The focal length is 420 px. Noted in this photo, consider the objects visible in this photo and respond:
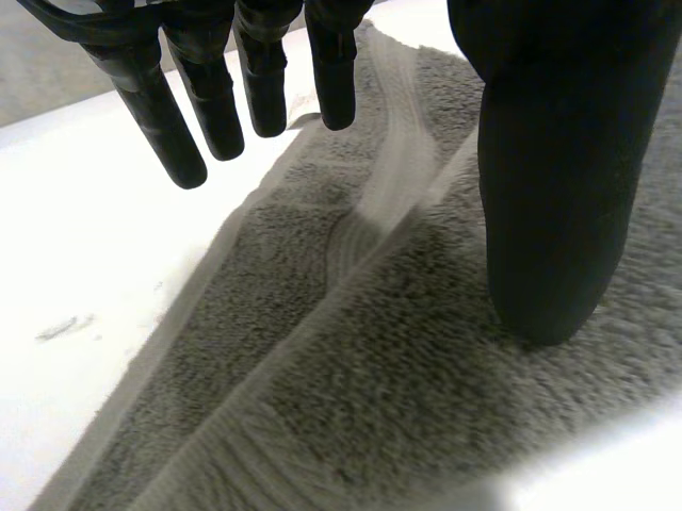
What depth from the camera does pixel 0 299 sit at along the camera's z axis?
0.737 ft

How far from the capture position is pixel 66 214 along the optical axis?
0.968ft

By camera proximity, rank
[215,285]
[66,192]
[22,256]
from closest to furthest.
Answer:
[215,285]
[22,256]
[66,192]

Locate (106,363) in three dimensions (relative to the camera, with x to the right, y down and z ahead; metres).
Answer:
(-0.095, 0.042, 0.168)

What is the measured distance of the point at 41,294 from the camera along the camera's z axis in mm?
219

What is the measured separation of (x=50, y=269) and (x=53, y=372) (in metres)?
0.091

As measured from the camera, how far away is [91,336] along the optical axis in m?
0.183

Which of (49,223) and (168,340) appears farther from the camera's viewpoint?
(49,223)

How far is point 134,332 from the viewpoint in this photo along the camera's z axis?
17.8 centimetres

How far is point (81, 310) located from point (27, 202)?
20.0 centimetres

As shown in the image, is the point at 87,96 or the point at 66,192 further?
the point at 87,96

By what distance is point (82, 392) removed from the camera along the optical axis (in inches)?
6.24

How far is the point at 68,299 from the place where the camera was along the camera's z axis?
0.209 metres

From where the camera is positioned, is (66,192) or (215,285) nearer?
(215,285)

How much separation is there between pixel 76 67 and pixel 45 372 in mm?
605

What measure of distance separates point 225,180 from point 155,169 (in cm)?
9.3

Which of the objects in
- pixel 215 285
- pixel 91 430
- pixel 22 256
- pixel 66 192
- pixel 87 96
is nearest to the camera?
pixel 91 430

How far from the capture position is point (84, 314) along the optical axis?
196mm

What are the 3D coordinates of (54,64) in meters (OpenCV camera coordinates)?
(-0.413, -0.280, 0.596)

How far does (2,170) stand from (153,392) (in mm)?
425

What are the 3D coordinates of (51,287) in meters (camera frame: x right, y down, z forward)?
(-0.155, 0.016, 0.222)

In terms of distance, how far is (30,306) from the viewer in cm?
21.3

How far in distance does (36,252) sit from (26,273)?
0.073 ft
